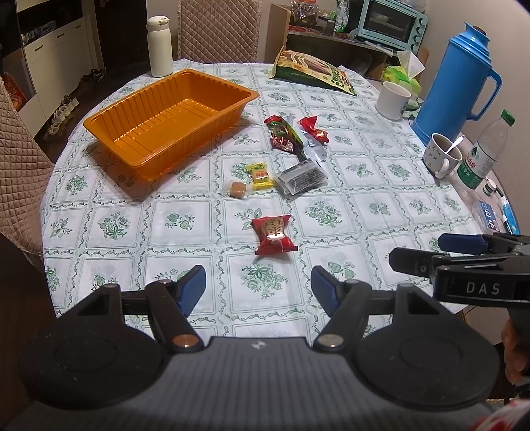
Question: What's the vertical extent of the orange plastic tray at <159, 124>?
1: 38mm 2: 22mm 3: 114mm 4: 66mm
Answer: 4

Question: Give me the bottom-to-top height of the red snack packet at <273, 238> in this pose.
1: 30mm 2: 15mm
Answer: 1

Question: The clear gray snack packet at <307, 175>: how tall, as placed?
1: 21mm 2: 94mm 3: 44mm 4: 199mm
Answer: 1

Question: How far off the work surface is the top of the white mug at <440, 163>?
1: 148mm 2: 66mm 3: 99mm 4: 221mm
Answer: 2

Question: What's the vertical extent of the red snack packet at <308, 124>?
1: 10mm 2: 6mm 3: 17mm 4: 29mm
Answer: 4

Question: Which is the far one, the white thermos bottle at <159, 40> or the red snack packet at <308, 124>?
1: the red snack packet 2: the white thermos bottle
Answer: 2

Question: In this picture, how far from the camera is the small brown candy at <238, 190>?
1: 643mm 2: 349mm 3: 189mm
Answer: 2

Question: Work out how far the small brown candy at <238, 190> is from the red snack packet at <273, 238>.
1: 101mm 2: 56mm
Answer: 1

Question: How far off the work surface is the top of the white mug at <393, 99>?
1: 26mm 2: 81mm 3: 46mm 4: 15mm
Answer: 2

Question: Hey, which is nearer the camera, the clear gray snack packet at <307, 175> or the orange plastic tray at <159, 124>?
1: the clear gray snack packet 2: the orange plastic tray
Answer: 1

